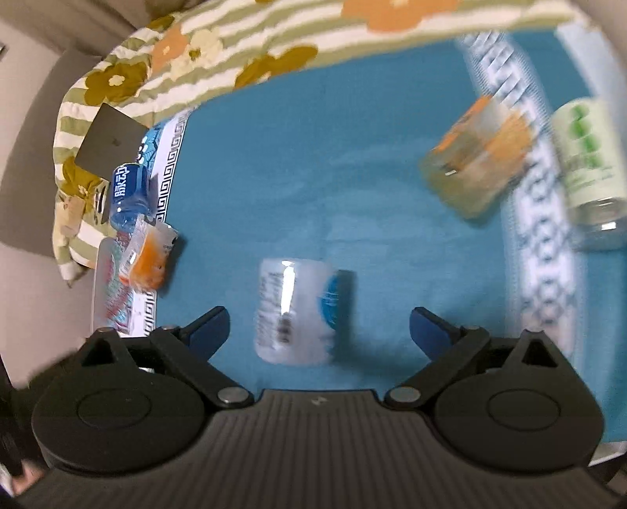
The spot at pixel (223, 230) lies at roughly 309 millimeters from the camera.
The range from the camera to the spot at pixel (290, 220) is 276 millimeters.
The actual distance between the spot at pixel (349, 258) and the spot at pixel (164, 212) is close to 270 millimeters.
Looking at the spot at pixel (164, 212) and the spot at pixel (102, 186), the one further back is the spot at pixel (102, 186).
